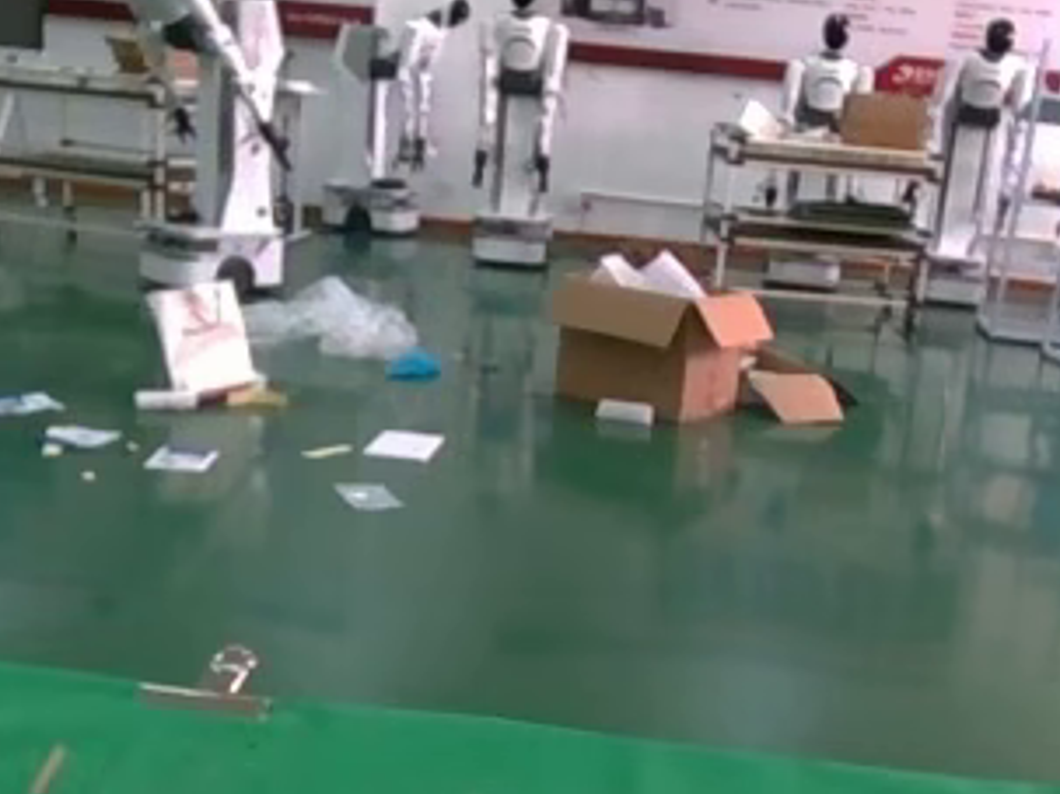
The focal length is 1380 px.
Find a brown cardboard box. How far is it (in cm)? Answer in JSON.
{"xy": [645, 348], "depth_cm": 422.1}
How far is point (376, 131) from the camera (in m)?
6.916
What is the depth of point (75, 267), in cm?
594.4
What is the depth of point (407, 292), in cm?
605.7
